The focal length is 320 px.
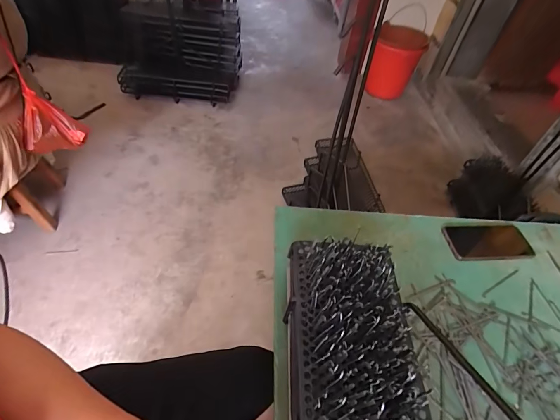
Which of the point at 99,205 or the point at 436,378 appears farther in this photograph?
the point at 99,205

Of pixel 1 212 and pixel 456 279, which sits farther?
pixel 1 212

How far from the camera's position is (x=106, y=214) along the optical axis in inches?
54.60

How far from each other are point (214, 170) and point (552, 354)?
54.51 inches

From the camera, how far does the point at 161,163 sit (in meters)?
1.576

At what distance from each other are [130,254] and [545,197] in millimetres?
1626

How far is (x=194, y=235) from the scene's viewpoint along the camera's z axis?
50.48 inches

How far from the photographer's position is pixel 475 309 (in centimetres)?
53.8

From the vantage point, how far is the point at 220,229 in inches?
53.69

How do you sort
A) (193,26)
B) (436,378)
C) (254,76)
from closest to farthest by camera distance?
(436,378)
(193,26)
(254,76)

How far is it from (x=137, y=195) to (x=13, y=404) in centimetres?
130.3

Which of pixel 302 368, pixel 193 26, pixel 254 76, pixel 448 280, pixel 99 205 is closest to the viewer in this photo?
pixel 302 368

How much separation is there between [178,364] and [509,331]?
1.763 ft

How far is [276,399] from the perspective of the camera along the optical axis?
0.416 meters

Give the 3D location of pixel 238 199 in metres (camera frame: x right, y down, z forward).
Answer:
(-0.193, -0.048, 1.525)

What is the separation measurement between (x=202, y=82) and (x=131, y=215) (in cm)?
89.6

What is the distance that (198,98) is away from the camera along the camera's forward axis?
194.5cm

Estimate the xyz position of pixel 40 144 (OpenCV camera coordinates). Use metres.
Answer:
(-0.800, -0.219, 1.085)

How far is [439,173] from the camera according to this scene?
1895 mm

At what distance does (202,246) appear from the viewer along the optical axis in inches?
49.94

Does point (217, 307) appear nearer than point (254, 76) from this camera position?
Yes

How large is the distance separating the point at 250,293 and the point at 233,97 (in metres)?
1.442

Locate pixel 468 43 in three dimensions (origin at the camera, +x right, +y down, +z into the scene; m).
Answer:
(1.224, -1.082, 2.110)
